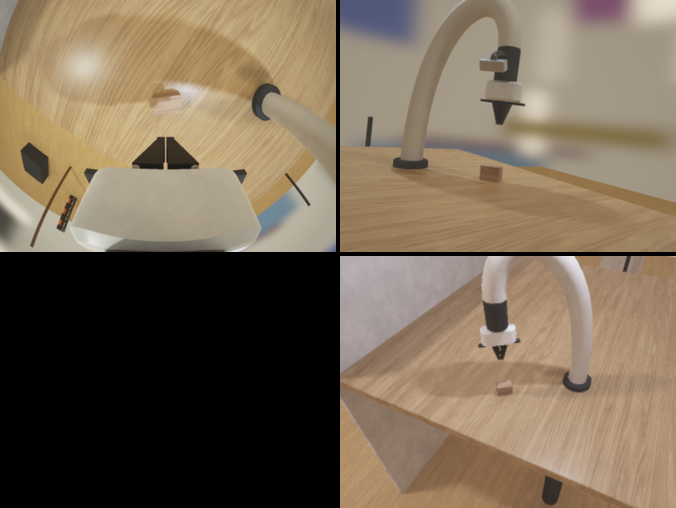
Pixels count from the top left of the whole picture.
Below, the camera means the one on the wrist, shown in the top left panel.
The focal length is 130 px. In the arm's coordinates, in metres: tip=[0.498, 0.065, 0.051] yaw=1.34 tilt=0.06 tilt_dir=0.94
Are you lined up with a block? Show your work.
Block: at (167, 102)
Where the gripper would land: (162, 106)
Offset right in the picture ≈ 0.008 m
Offset up in the picture ≈ 0.007 m
Picture right, in the arm's axes = (cos(yaw), sin(yaw)) = (cos(1.34), sin(1.34)) = (0.229, 0.973)
Picture up, in the arm's axes = (-sin(yaw), cos(yaw)) = (-0.973, 0.229)
Move = offset right × picture right + offset up × picture up = 0.008 × (0.229, 0.973) + 0.007 × (-0.973, 0.229) = (-0.005, 0.009) m
New position = tip + move = (0.498, 0.065) + (-0.005, 0.009) = (0.493, 0.074) m
Length of the move = √((-0.005)² + 0.009²) = 0.010 m
Lined up (within 0.02 m)? 0.010 < 0.02, so yes
